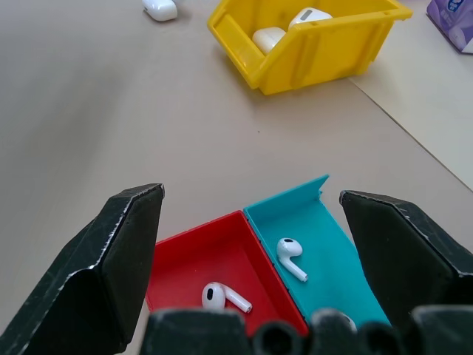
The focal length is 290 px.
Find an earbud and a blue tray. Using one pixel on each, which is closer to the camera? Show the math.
Earbud: pixel (216, 292), depth ≈ 17.3 cm
Blue tray: pixel (296, 214), depth ≈ 21.9 cm
Compare the depths: 17.3 < 21.9
Answer: earbud
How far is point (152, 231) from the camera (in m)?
0.089
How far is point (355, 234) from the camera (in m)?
0.095
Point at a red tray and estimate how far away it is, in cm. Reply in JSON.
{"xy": [222, 251], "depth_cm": 19.6}
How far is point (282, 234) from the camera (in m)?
0.208
